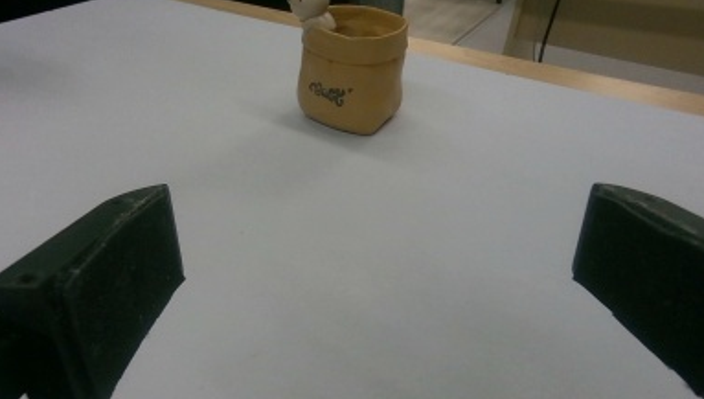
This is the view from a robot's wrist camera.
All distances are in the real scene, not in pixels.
Operator: Could you work out the distance between point [431, 45] and point [568, 81]? No need to be exact.
Robot: about 18 cm
Operator: What's the length of the vector from the tan bag-shaped pot near [352, 70] to point [315, 245]? No need to be exact.
Robot: about 13 cm
Operator: Estimate how far from the lens the tan bag-shaped pot near [352, 70] is. No need to be exact.
Robot: about 29 cm
Operator: Depth estimate for point [160, 94], please. No need to be exact.
Robot: about 37 cm
Operator: Can you tell how far point [568, 81] is from the camera? No need to be exact.
Robot: about 44 cm
Operator: For the log: distance between point [160, 94] and point [451, 197]? No need to be exact.
Robot: about 29 cm
Operator: What's the depth to point [570, 54]? No need to be exact.
Robot: about 144 cm
Operator: Pick the farther one: point [431, 45] or point [315, 245].
Robot: point [431, 45]
